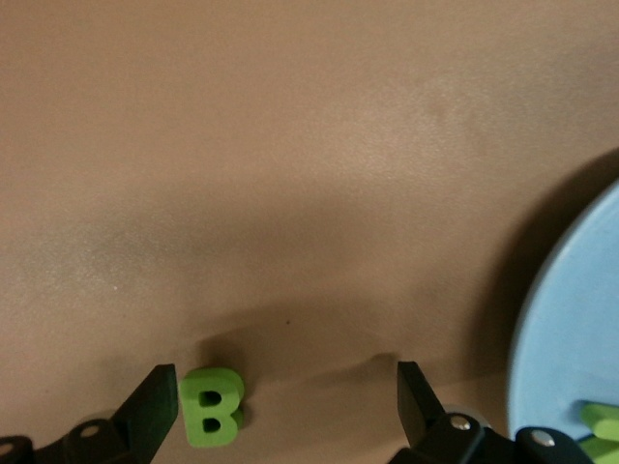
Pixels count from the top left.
| left/right shift for the green letter at pixel [602, 422] | Right: 12.5 centimetres. |
| the green letter at pixel [602, 422] distance from lens | 14.6 centimetres. |
